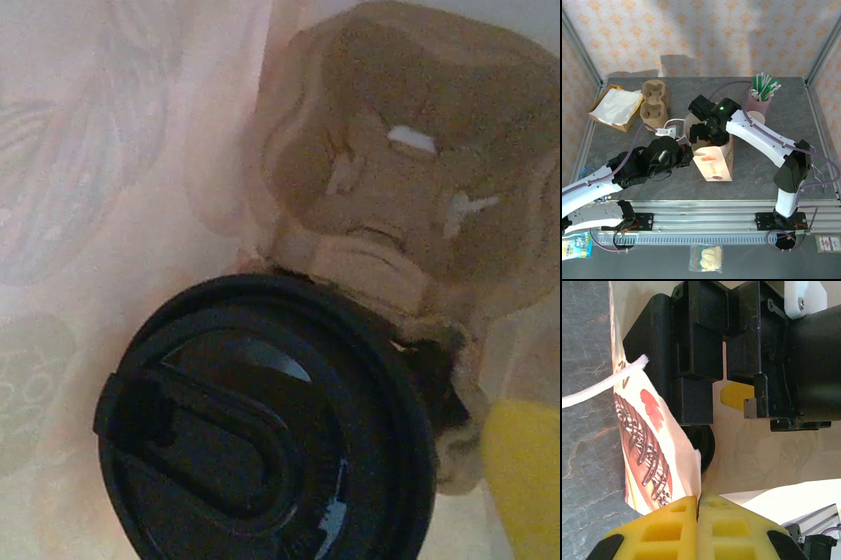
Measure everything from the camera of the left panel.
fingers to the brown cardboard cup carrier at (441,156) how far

207 millimetres

